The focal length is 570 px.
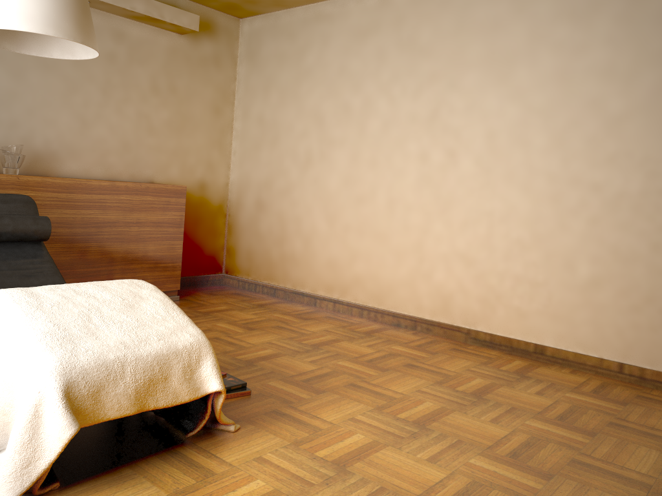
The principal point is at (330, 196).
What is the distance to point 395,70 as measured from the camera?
4.18 meters

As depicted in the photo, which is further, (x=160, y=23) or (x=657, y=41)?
(x=160, y=23)

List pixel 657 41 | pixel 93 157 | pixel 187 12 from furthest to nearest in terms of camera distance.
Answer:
pixel 187 12
pixel 93 157
pixel 657 41

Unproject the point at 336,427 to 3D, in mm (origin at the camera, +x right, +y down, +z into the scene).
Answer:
(22, 911, 2253)

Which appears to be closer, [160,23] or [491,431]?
[491,431]

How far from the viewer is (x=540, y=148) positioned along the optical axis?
11.4 feet

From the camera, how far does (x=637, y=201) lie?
10.3 feet

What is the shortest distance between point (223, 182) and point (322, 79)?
138 centimetres

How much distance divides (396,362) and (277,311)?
1.35 metres

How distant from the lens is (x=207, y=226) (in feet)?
16.9

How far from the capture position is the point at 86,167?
427cm

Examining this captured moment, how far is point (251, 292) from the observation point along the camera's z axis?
4.98 m

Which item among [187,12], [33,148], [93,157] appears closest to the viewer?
[33,148]

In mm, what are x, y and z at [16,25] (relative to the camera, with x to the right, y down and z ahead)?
(-1093, -595, 1984)

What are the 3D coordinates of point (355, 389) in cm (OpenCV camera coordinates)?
(12, 91, 270)

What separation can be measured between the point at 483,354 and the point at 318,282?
60.3 inches

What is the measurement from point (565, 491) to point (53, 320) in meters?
1.76

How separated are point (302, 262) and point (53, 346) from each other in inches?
119

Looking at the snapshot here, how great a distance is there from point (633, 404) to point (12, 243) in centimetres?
314

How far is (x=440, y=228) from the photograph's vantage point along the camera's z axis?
389 centimetres

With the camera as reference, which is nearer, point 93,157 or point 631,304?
point 631,304

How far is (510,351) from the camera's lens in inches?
139

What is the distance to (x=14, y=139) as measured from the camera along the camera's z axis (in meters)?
3.88
